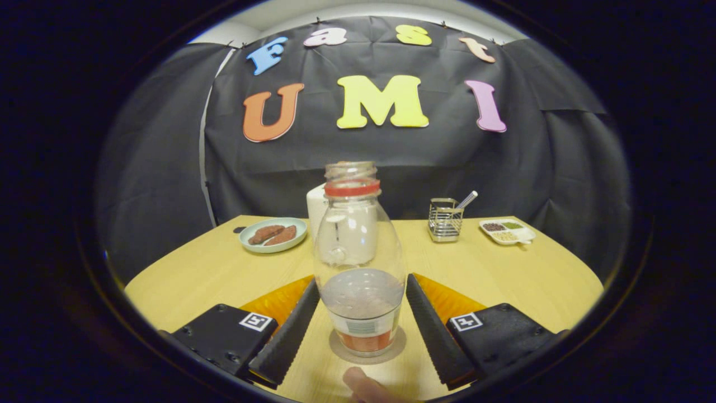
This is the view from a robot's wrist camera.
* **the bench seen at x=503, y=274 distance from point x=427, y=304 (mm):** 275
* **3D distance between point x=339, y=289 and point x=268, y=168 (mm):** 741
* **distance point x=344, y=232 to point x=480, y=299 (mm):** 258
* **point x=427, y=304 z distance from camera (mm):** 96
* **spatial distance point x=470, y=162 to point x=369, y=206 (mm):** 673
